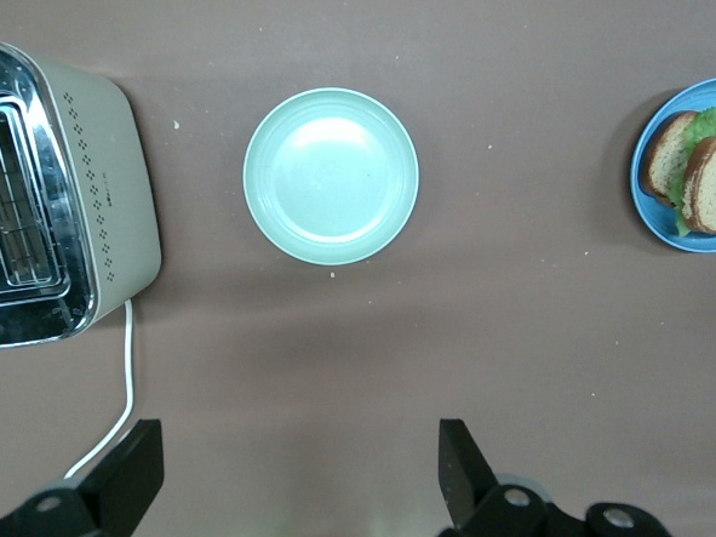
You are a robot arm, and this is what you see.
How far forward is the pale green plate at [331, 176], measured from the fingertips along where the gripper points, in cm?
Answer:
39.3cm
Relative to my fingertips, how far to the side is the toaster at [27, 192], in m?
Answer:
0.237m left
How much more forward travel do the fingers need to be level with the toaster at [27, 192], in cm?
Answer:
22.0cm
